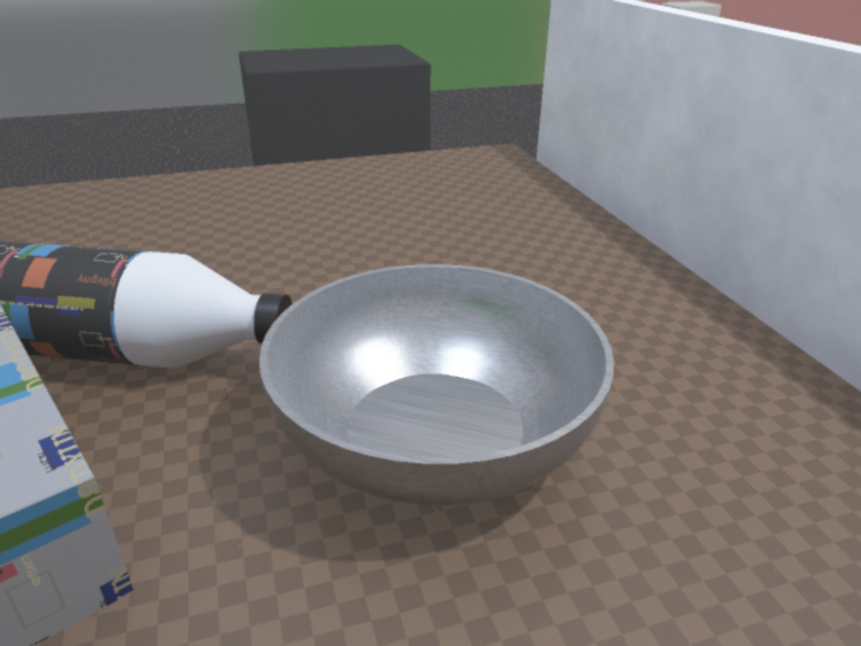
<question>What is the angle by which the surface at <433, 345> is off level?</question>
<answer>39°</answer>
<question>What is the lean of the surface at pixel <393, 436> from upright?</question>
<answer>90°</answer>
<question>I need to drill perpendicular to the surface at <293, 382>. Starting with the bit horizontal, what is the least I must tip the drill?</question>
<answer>33°</answer>
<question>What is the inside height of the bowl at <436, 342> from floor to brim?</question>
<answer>53 millimeters</answer>
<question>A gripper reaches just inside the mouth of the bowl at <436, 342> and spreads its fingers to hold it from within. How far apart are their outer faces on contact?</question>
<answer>163 millimeters</answer>
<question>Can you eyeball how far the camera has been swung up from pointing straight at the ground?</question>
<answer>58°</answer>
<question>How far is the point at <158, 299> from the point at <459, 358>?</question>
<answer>172 millimeters</answer>
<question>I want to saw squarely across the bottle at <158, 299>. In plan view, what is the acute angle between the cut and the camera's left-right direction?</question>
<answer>82°</answer>
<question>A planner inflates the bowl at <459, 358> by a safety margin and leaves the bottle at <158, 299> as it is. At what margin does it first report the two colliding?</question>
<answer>14 millimeters</answer>
